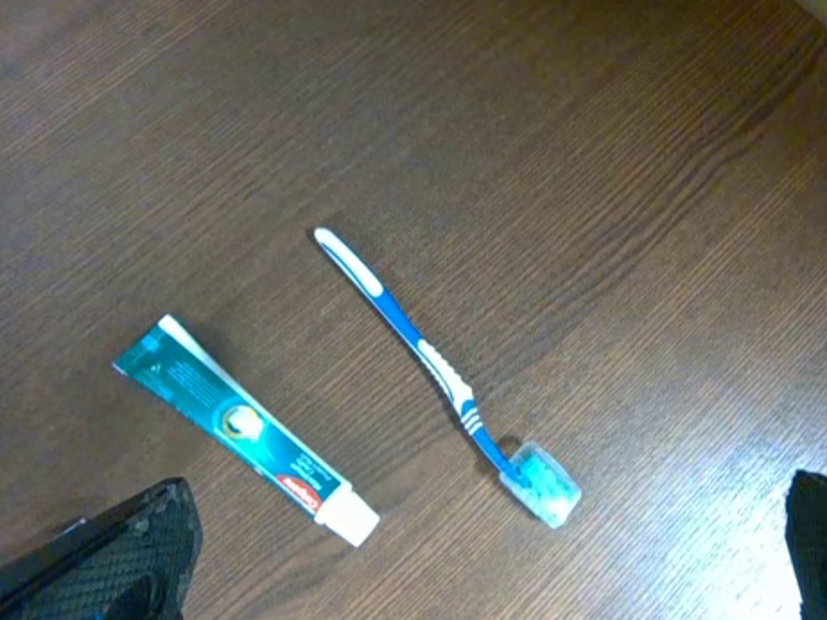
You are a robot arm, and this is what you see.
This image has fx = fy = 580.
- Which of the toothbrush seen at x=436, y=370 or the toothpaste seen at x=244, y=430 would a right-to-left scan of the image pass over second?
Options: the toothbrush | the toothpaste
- the toothpaste
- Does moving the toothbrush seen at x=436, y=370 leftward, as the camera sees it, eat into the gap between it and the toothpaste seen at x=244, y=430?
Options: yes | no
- yes
